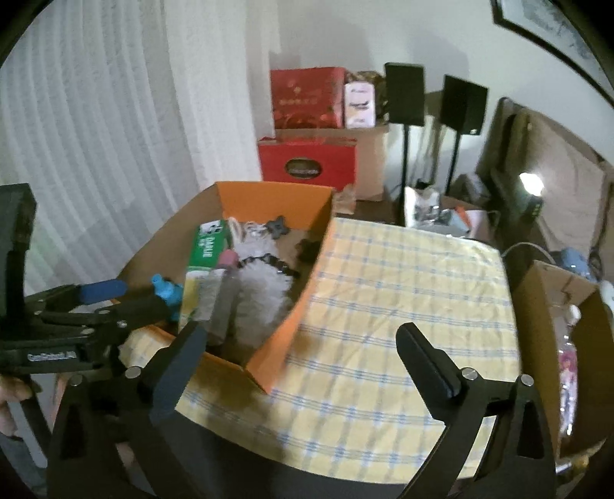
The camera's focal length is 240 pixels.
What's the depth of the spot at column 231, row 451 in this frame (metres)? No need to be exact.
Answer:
Approx. 0.18 m.
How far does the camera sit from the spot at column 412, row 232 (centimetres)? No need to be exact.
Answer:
Approx. 41 cm.
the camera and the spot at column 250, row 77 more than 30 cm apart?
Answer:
Yep.
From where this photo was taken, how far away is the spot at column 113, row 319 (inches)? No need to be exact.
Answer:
Approx. 4 in.
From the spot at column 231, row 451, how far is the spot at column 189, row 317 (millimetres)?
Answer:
Approx. 172 mm.
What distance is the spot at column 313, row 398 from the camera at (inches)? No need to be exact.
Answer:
Approx. 9 in.
